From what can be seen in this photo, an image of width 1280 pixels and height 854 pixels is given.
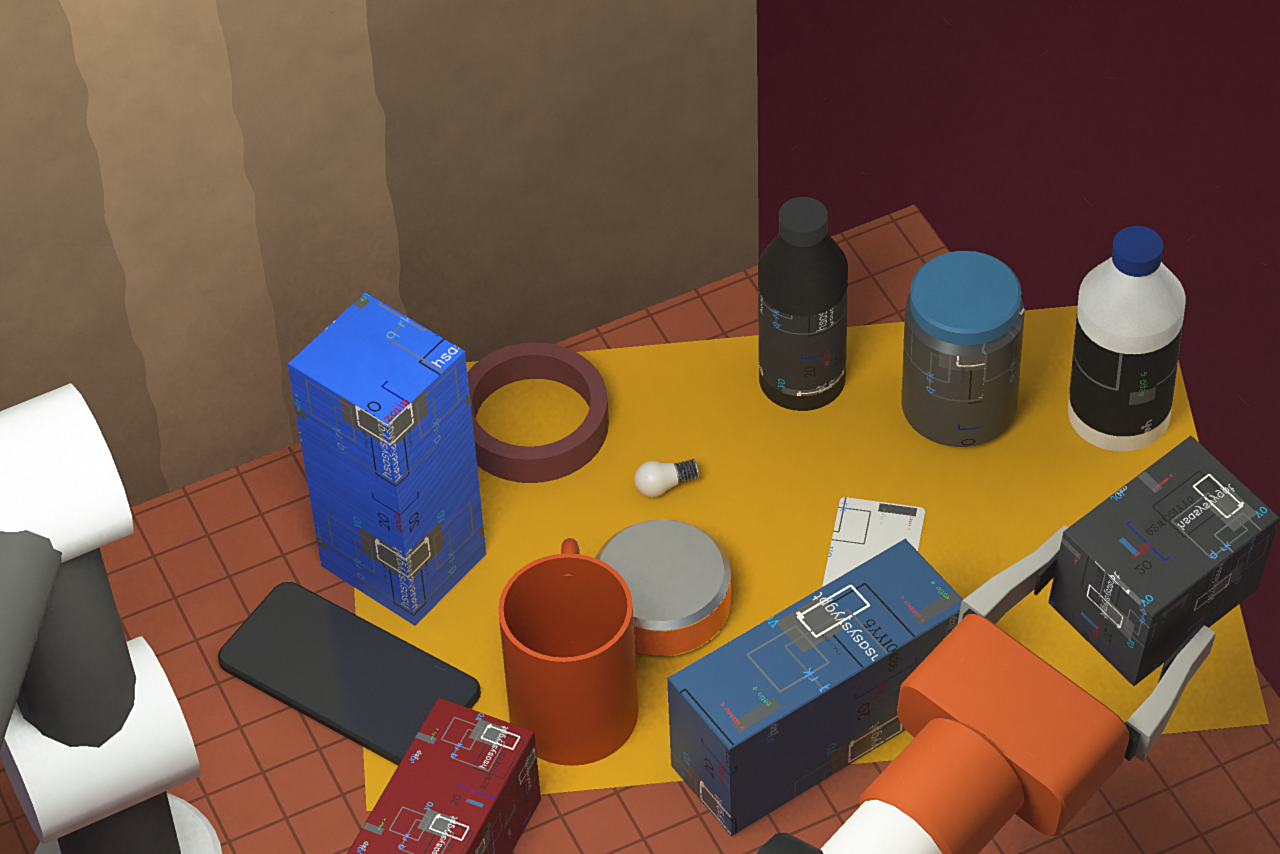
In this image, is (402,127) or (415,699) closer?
(415,699)

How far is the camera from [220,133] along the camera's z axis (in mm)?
2446

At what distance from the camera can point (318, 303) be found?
8.581 feet

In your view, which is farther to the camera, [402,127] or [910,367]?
[402,127]

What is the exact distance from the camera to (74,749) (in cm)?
191.9

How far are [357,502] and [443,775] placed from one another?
0.624 ft

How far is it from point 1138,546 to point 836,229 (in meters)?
1.70

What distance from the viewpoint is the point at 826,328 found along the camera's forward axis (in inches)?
88.56

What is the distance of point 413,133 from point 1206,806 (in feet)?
2.56

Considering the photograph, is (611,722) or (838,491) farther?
(838,491)

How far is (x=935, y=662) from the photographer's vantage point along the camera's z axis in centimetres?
193.4

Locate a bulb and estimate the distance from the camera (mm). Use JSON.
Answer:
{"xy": [664, 476], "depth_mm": 2252}

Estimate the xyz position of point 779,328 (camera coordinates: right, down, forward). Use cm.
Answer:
(8.8, -6.2, 225.0)

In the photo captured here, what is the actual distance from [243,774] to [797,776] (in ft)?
1.09

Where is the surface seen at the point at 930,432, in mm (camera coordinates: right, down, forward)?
(184, 3, 2274)

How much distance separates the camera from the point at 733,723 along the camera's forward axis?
2.04 m

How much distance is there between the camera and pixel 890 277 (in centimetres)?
237.7

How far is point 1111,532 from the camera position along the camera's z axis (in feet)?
6.44
